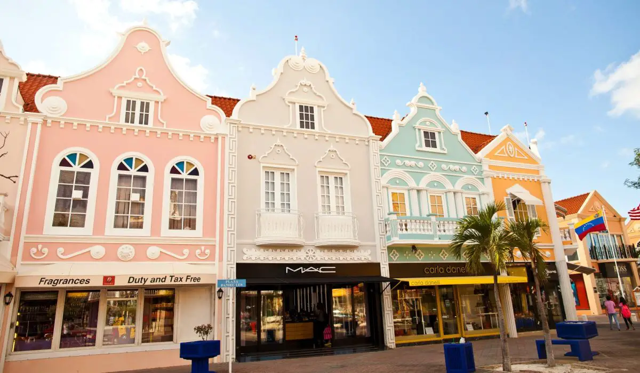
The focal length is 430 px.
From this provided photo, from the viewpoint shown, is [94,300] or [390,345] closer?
[94,300]

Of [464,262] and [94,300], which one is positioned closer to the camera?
[94,300]

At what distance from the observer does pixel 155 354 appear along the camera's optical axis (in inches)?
495

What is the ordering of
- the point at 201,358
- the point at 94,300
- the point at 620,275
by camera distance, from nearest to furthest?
the point at 201,358, the point at 94,300, the point at 620,275

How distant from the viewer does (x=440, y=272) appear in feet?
55.0

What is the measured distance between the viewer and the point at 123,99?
14.0 m

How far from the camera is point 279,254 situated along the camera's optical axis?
14.4m

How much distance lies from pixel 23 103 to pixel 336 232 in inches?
427

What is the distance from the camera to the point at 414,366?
11289 millimetres

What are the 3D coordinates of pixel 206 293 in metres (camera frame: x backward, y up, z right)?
(-13.53, -3.41, -3.61)

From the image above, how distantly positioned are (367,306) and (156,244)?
25.2 feet

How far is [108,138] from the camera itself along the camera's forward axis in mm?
13547

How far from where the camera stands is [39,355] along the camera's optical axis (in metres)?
11.6

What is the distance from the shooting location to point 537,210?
65.3ft

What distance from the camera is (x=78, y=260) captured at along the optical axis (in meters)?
12.3

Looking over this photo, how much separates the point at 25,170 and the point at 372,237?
11.4 meters

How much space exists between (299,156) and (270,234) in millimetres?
3239

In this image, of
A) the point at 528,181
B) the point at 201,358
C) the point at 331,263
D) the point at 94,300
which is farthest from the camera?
the point at 528,181

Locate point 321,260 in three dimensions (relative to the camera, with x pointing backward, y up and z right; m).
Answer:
(-14.89, -2.58, 0.05)

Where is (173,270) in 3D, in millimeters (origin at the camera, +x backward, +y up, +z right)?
(-12758, -2530, -4398)

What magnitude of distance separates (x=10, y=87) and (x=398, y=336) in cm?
1522

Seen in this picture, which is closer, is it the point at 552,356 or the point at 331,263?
the point at 552,356

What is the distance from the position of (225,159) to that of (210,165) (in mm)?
571
